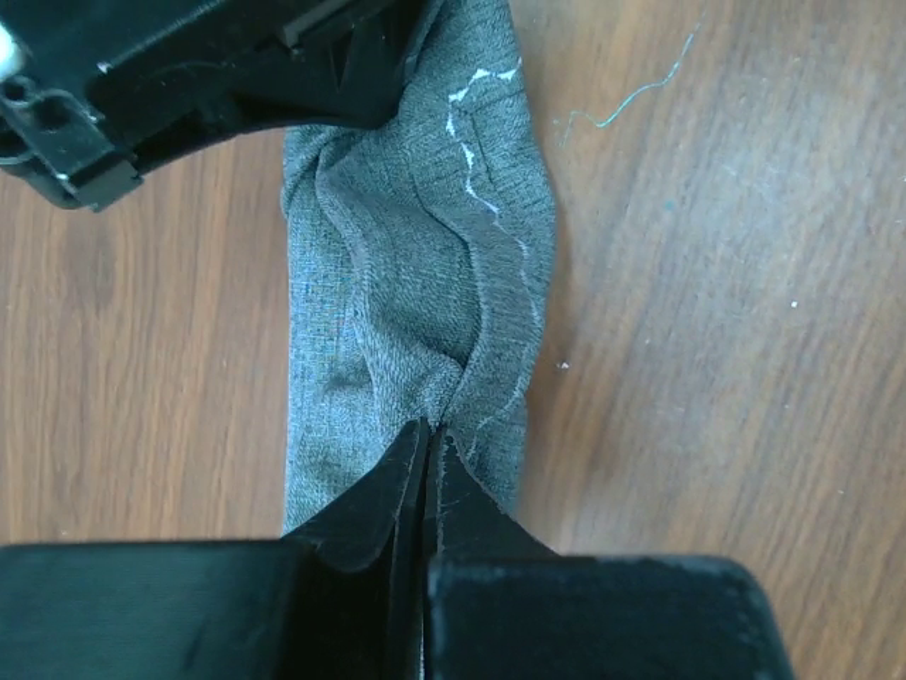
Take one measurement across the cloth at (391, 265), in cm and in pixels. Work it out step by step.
Actual size ≈ 9.7 cm
Edges: (290, 266), (551, 264)
Size in the image = √((551 − 290)² + (266 − 264)²) = 261 px
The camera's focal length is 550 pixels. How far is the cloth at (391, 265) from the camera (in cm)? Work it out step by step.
Distance = focal length × actual size / size in the image = 550 × 9.7 / 261 = 20.4 cm
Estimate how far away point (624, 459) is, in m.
0.204
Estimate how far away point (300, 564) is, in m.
0.037
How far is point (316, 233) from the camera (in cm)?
20.3
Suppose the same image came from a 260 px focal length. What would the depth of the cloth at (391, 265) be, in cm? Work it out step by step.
Distance = focal length × actual size / size in the image = 260 × 9.7 / 261 = 9.7 cm
